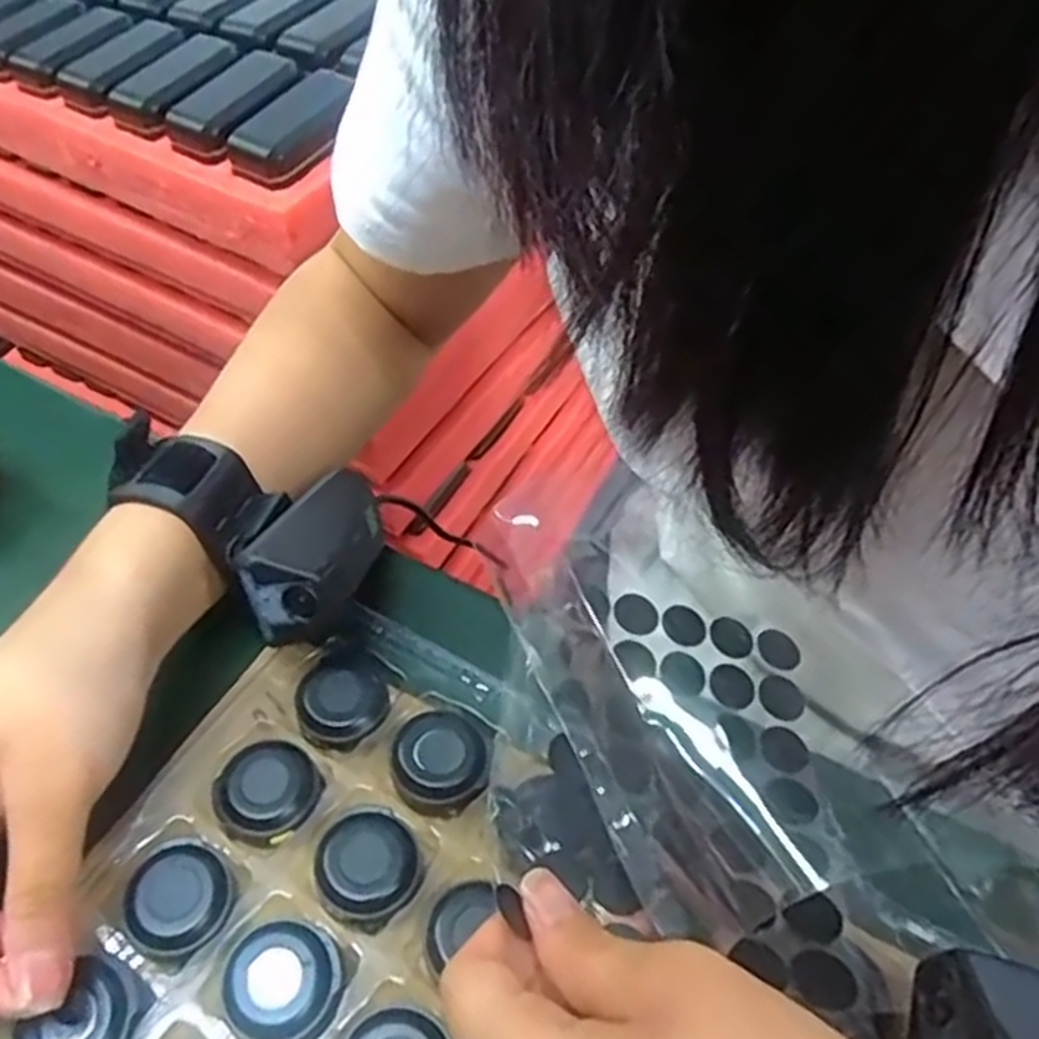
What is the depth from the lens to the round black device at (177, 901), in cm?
23.7
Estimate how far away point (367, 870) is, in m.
0.239
